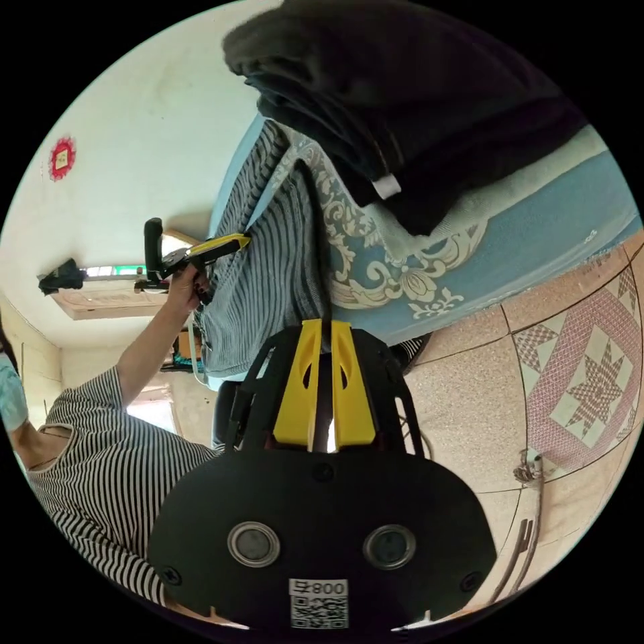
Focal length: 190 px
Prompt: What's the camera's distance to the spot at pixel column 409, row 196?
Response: That's 10.5 centimetres.

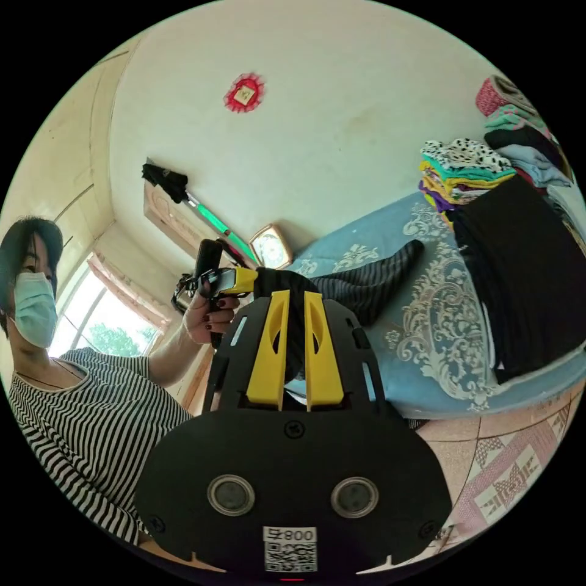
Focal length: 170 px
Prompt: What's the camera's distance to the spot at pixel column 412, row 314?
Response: That's 42.1 centimetres.

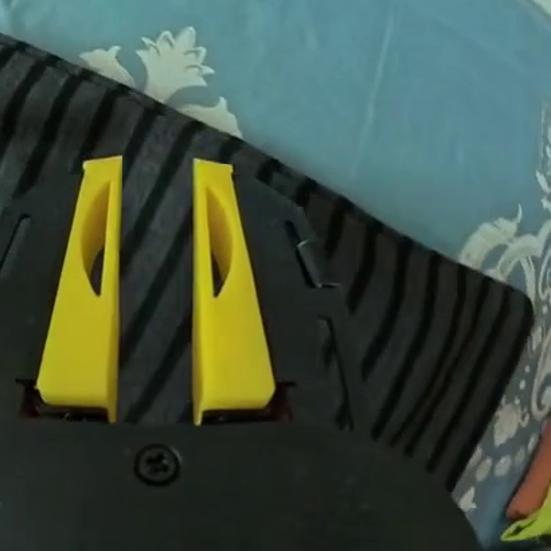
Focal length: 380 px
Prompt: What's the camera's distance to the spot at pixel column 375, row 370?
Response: That's 27.2 centimetres.

